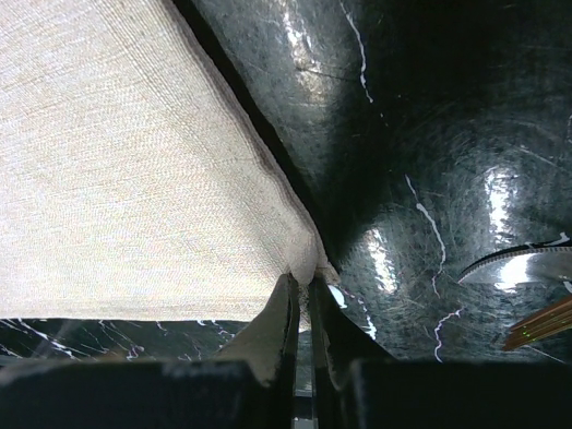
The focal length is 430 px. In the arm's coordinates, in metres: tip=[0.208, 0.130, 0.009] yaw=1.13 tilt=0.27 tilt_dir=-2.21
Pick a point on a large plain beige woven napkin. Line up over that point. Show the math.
Large plain beige woven napkin: at (122, 194)
Spot straight below the gripper: (308, 275)
Offset right in the picture ~ -0.062 m
Offset up in the picture ~ 0.028 m
Picture right, in the arm's axes = (cos(yaw), sin(yaw)) = (cos(1.13), sin(1.13)) = (0.427, 0.904)
Picture up, in the arm's axes = (-sin(yaw), cos(yaw)) = (-0.904, 0.427)
Move = offset right * picture right + offset up * picture up = -0.062 * (0.427, 0.904) + 0.028 * (-0.904, 0.427) = (-0.052, -0.044) m
New position = tip + move = (0.208, 0.130) + (-0.052, -0.044) = (0.156, 0.086) m
Distance to move = sqrt((-0.052)**2 + (-0.044)**2) = 0.068 m
Lined up to begin with (within 0.02 m)? 0.068 >= 0.02, so no
